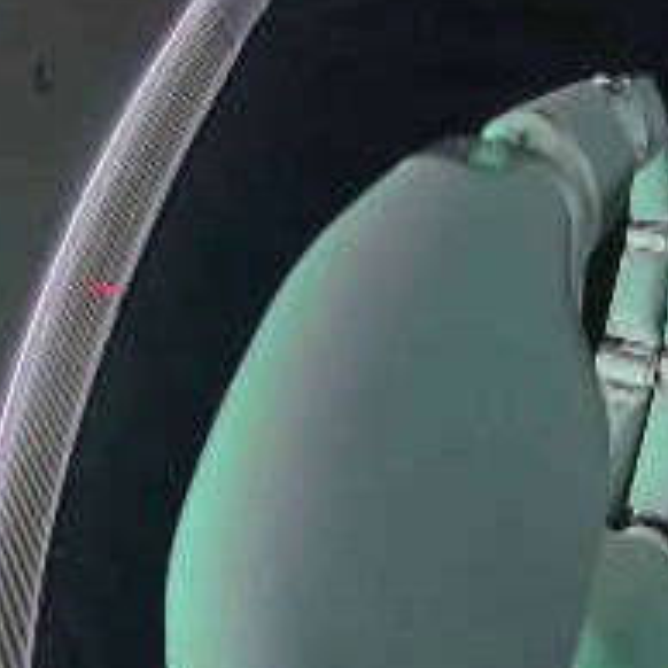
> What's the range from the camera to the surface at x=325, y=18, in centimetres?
143.8
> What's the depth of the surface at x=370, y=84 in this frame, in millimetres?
1165
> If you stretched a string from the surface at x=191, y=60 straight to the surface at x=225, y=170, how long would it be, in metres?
0.470
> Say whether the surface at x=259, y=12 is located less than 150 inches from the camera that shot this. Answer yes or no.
yes
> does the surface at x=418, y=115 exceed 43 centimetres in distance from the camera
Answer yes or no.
yes
